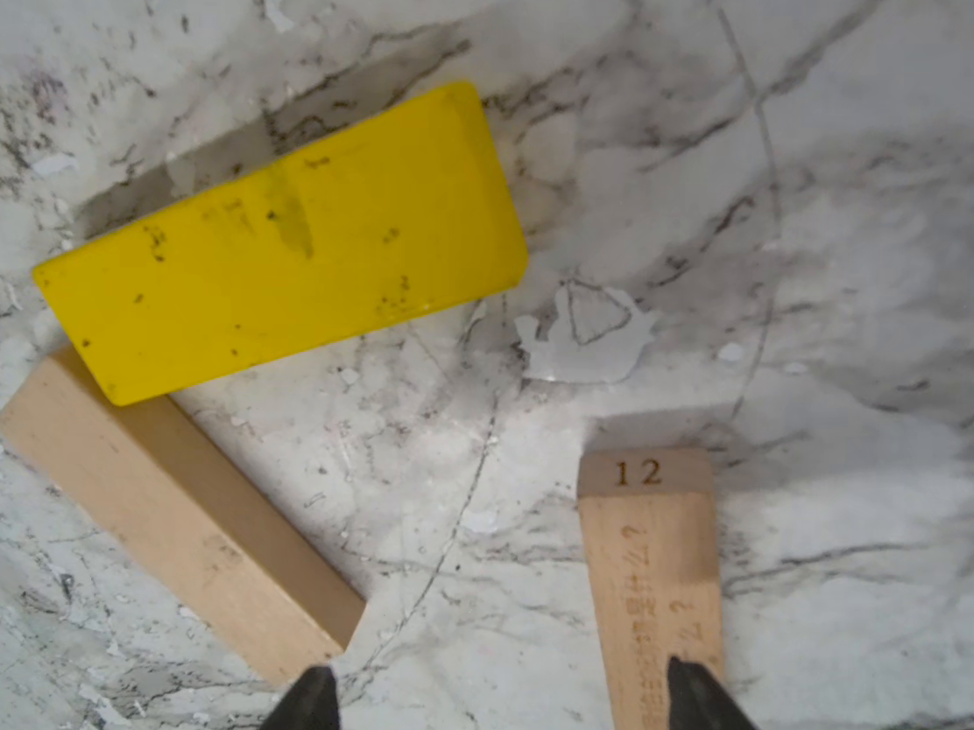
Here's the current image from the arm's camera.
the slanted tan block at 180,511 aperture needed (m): 0.032
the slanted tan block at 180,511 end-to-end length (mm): 89
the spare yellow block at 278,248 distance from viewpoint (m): 0.098
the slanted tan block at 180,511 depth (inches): 5.2
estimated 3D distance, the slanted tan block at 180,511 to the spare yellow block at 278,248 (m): 0.068
